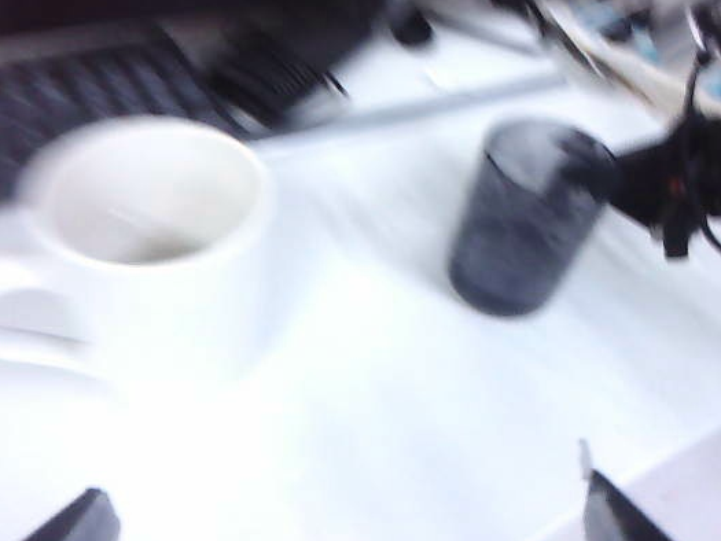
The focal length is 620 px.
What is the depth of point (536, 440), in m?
0.326
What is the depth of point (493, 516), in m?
0.296
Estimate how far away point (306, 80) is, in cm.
46.8
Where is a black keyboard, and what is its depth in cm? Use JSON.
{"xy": [13, 107], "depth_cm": 39.5}
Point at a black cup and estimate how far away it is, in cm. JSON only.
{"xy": [525, 165], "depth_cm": 35.9}
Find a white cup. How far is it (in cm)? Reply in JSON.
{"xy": [147, 210], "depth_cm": 28.7}
